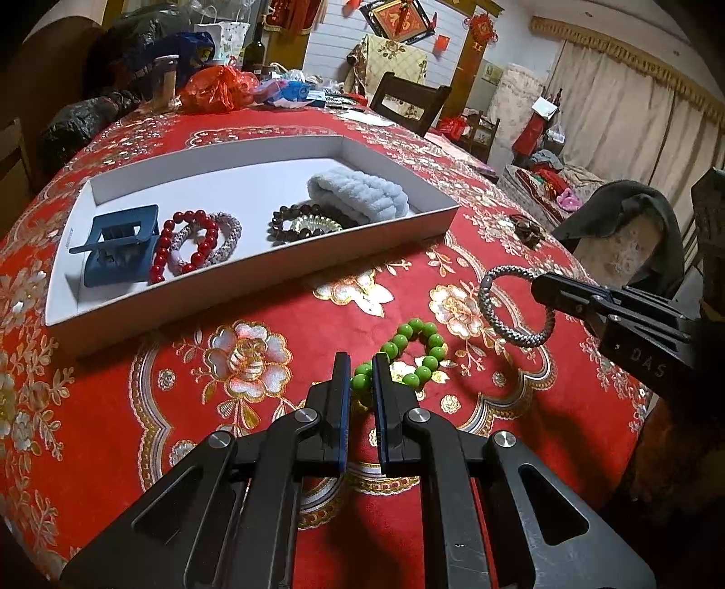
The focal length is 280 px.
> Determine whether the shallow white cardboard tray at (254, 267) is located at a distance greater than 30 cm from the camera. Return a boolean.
false
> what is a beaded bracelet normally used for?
wearing on the wrist as jewellery
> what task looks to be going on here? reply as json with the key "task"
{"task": "picking up bracelets from the table, probably to put them in the white tray"}
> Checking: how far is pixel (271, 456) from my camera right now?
6.1 cm
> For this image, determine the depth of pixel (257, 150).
28.7 cm
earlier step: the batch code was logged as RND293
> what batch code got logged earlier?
RND293
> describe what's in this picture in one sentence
two black grippers are over a table with a red floral cloth, one holding a grey rope-like bracelet and the other near a green beaded one, with a shallow white tray of accessories behind them.
